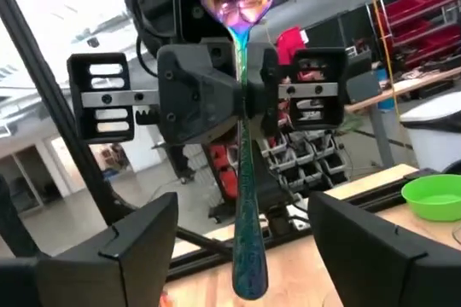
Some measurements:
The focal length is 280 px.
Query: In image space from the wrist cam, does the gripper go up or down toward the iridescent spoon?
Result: Down.
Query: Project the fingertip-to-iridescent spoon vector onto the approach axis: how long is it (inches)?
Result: Approx. 0.2 inches.
